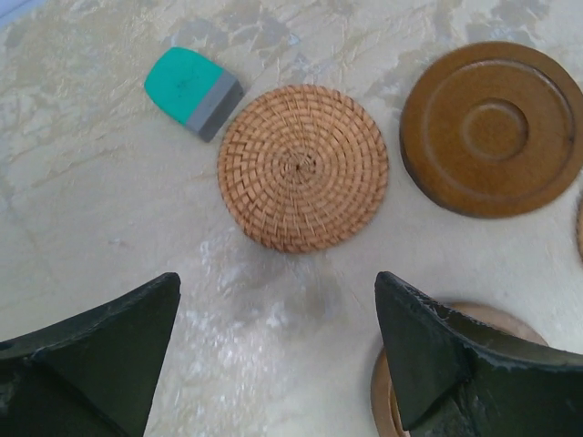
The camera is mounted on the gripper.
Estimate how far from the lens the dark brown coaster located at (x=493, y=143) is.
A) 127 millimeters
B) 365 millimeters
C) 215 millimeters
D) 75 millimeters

C)

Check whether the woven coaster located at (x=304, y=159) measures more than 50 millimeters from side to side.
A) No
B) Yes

B)

